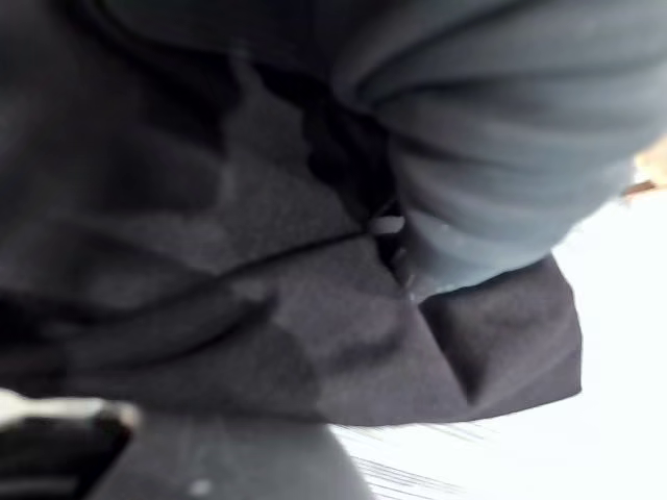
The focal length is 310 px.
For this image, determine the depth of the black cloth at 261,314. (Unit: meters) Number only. 0.098
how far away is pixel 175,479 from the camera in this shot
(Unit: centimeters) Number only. 8.0
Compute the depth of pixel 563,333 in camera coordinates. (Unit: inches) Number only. 4.7
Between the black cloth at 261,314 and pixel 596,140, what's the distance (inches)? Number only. 3.6
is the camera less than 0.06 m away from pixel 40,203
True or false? False.
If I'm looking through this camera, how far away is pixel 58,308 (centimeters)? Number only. 9.2
